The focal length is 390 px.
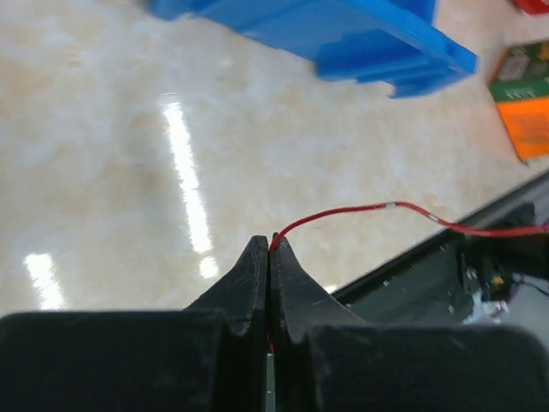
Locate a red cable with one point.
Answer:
(342,210)

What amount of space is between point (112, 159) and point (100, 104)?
0.105ft

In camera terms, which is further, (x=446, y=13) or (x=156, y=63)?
(x=446, y=13)

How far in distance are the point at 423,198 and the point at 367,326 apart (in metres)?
0.41

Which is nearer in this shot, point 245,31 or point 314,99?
point 245,31

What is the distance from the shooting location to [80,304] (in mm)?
229

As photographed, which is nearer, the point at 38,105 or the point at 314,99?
the point at 38,105

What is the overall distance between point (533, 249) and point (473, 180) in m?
0.11

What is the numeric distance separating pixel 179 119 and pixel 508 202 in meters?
0.48

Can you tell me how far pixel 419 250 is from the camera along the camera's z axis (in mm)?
432

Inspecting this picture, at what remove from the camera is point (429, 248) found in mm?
440

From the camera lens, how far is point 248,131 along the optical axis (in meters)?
0.28

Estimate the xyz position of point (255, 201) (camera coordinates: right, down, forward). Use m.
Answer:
(-0.015, -0.004, 0.293)

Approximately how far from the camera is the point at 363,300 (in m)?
0.38

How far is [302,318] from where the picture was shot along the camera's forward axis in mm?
74

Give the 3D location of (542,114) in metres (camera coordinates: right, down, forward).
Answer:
(0.314, -0.108, 0.455)

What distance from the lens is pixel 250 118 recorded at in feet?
0.92

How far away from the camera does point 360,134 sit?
1.147 feet
